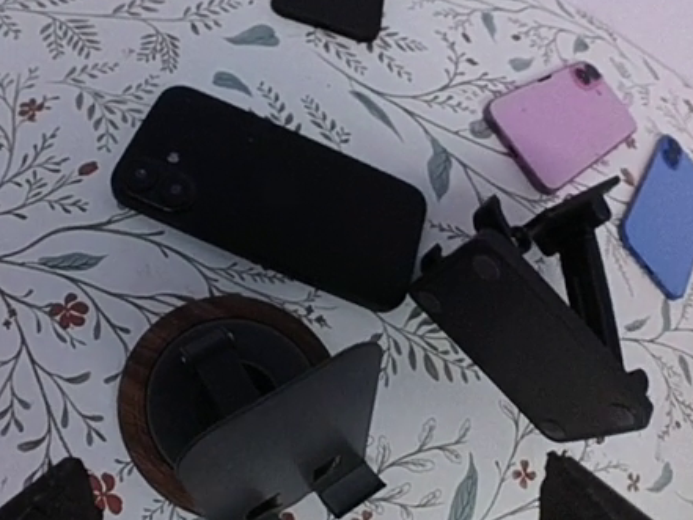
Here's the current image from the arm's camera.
the surface at (154, 329) camera depth: 207 mm
the surface at (569, 58) camera depth: 387 mm
the surface at (321, 102) camera depth: 284 mm
the surface at (161, 409) camera depth: 193 mm
the surface at (593, 11) camera depth: 428 mm
the surface at (120, 91) camera depth: 246 mm
d(the surface at (120, 91), the surface at (161, 409)): 159 mm
